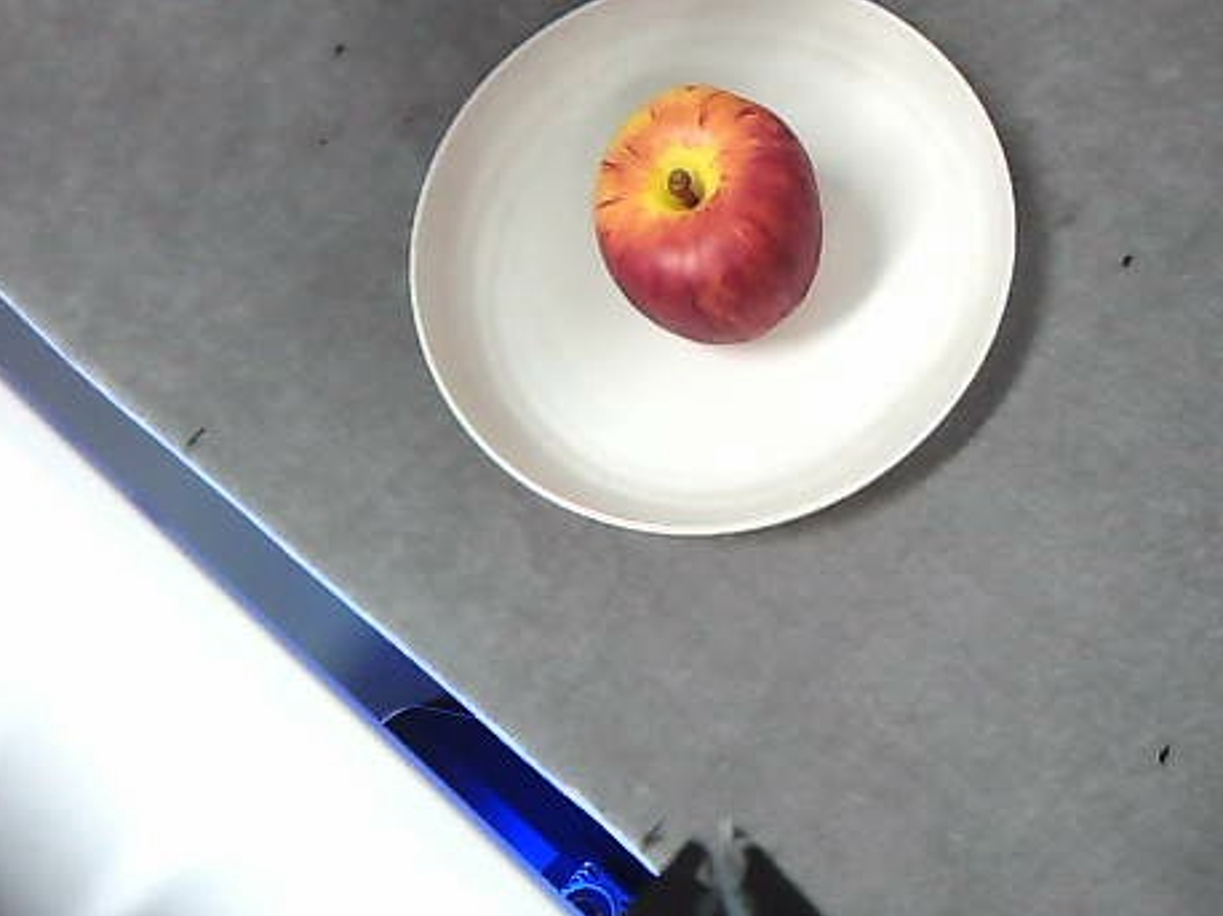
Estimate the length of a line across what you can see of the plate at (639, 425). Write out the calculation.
Physical size ≈ 20.2 cm
Endpoints: (409, 265), (1010, 265)
Size in the image = 1010 - 409 = 601 px
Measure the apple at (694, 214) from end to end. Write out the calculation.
Physical size ≈ 6.9 cm
Endpoints: (594, 214), (821, 214)
Size in the image = 821 - 594 = 227 px
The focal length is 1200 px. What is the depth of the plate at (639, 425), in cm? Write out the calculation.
Distance from the camera = focal length × physical size / size in the image = 1200 × 20.2 / 601 = 40.3 cm
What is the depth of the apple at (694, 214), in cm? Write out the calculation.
Distance from the camera = focal length × physical size / size in the image = 1200 × 6.9 / 227 = 36.5 cm
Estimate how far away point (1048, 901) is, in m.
0.369
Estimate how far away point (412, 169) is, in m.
0.444
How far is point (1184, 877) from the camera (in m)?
0.365
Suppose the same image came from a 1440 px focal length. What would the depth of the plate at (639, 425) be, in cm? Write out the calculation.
Distance from the camera = focal length × physical size / size in the image = 1440 × 20.2 / 601 = 48.4 cm
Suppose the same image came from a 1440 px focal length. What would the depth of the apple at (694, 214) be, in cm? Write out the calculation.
Distance from the camera = focal length × physical size / size in the image = 1440 × 6.9 / 227 = 43.8 cm
